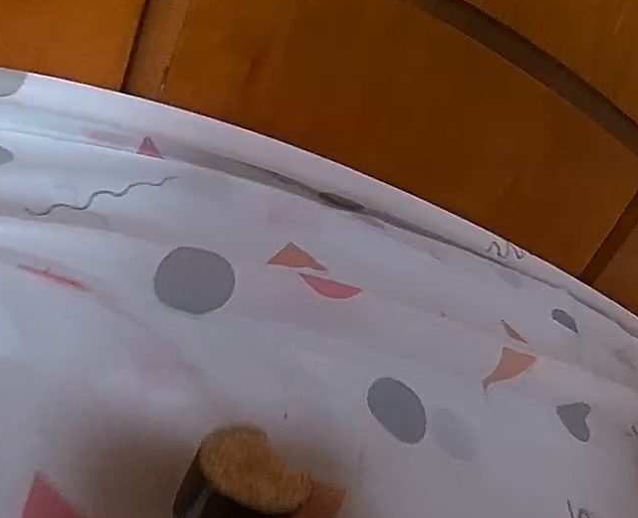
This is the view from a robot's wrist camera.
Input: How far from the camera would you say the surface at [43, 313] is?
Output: 18.2 centimetres
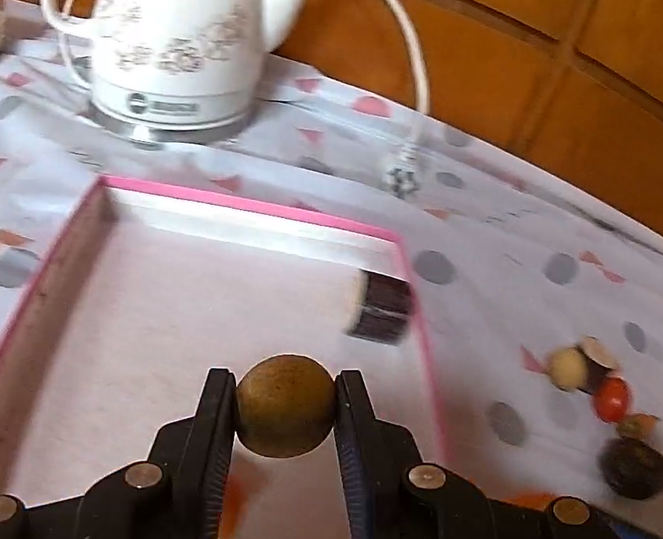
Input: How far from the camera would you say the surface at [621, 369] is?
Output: 32.4 centimetres
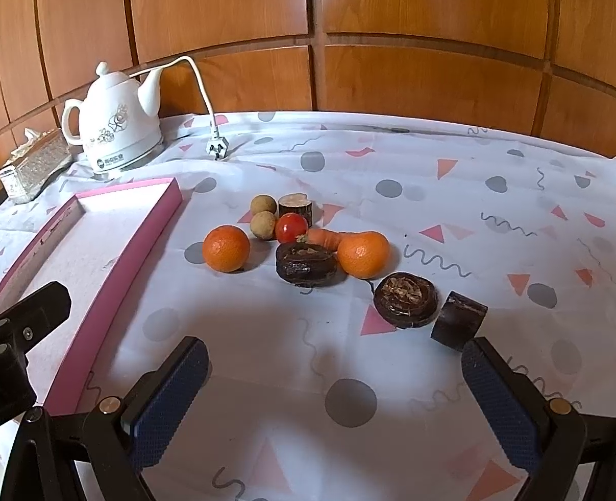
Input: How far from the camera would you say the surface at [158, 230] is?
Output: 29.8 centimetres
